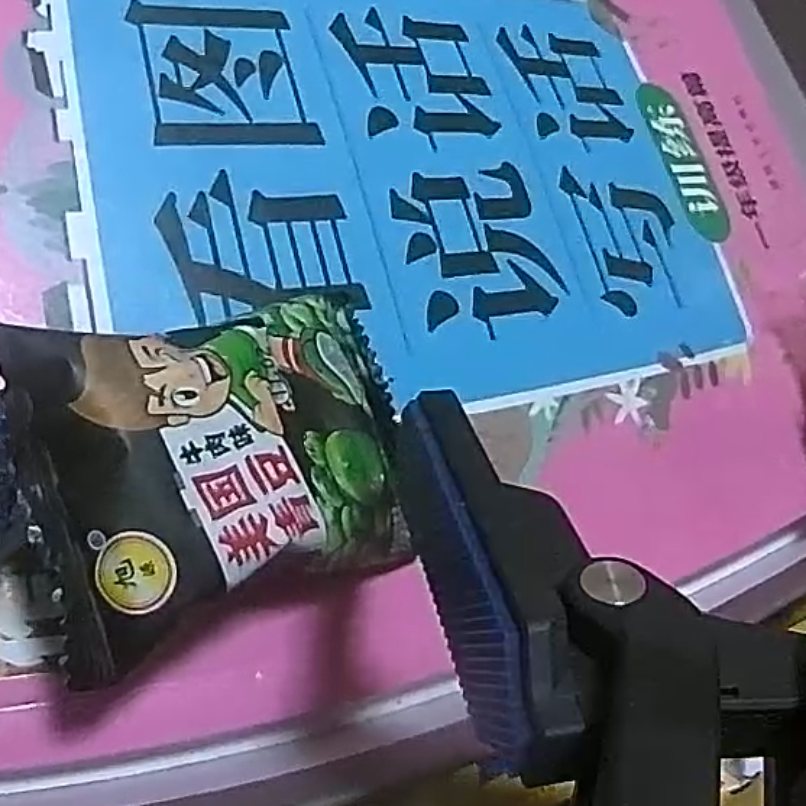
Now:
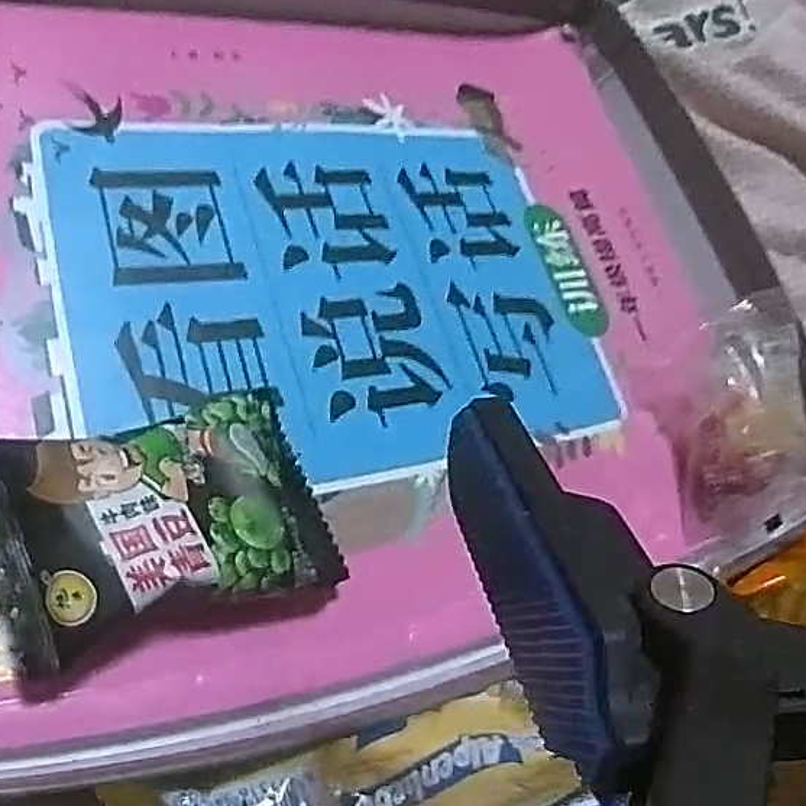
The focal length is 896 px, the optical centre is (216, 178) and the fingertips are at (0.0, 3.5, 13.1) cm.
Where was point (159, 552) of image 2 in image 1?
[258, 506]
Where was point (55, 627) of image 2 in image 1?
[112, 614]
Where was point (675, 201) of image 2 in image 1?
[791, 96]
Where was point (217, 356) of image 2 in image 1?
[287, 241]
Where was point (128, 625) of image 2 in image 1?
[210, 609]
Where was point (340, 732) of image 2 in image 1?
[449, 762]
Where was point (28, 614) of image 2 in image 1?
[68, 591]
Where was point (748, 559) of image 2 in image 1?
out of view
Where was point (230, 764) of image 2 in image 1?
out of view
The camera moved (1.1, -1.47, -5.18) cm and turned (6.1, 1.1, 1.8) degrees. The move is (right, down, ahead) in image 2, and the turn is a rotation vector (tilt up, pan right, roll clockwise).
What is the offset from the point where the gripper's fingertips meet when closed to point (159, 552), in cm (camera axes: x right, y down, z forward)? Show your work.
In image 1: (258, 506)
Lens distortion: too large to triangulate
Depth ≈ 16.5 cm
Right of the camera ≈ -1.1 cm
Down from the camera ≈ 7.3 cm
From the fingertips = (right, down, depth) − fingertips = (-1.1, 7.3, 16.5) − (0.0, 3.5, 13.1) = (-1.1, 3.8, 3.4) cm
Would closing now pinch that exact spot? no
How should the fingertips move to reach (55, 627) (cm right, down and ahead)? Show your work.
In image 1: (112, 614)
Lens distortion: too large to triangulate
Depth ≈ 15.6 cm
Right of the camera ≈ -3.1 cm
Down from the camera ≈ 8.7 cm
From the fingertips = (right, down, depth) − fingertips = (-3.1, 8.7, 15.6) − (0.0, 3.5, 13.1) = (-3.1, 5.2, 2.5) cm
Would closing now pinch that exact spot? no
